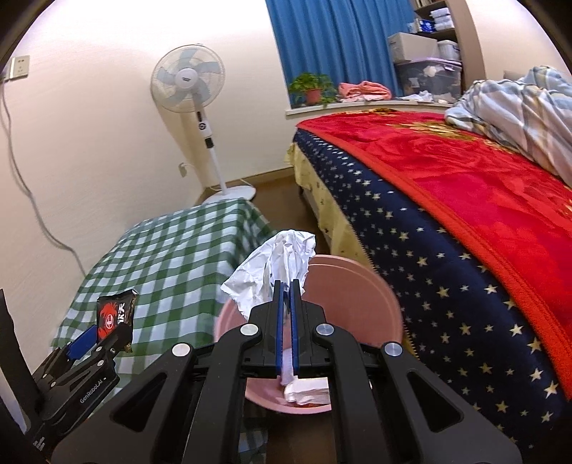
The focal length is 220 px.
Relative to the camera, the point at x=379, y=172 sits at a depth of 29 cm.
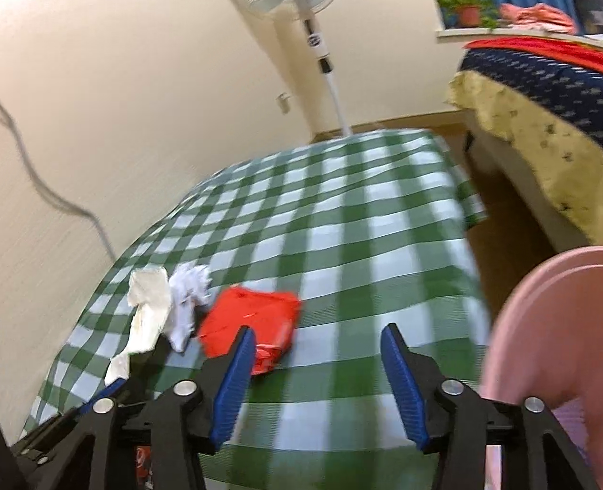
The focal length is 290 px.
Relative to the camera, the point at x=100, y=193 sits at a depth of 39 cm.
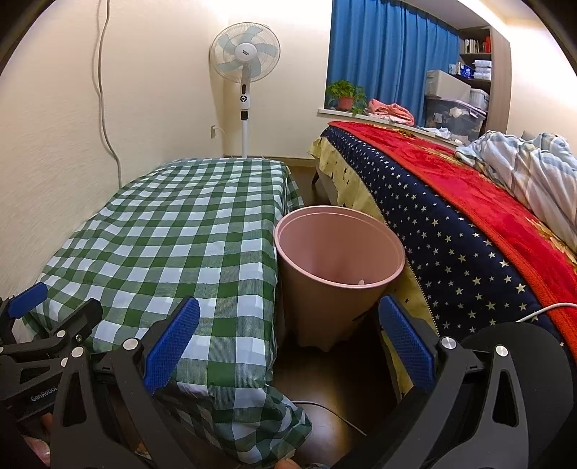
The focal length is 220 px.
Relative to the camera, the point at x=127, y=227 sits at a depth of 37 cm.
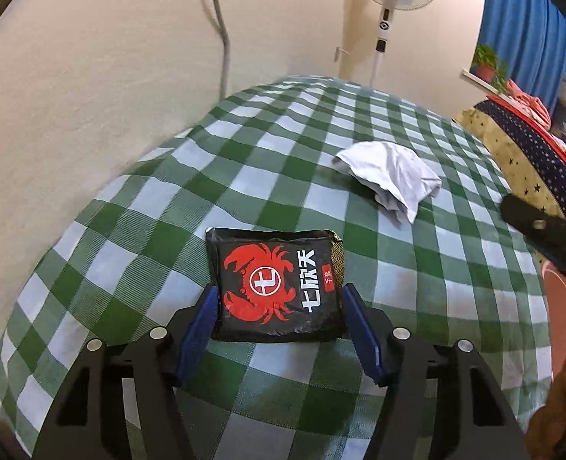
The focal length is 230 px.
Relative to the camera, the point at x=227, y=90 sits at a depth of 29 cm.
